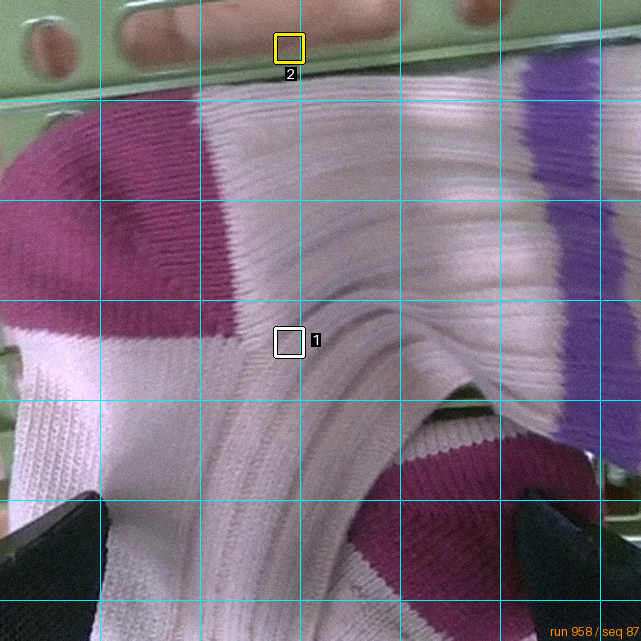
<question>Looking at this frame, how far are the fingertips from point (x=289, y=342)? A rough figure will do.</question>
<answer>Approx. 4 centimetres.</answer>
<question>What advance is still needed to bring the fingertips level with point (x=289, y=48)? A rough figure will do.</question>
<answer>Approx. 5 centimetres.</answer>
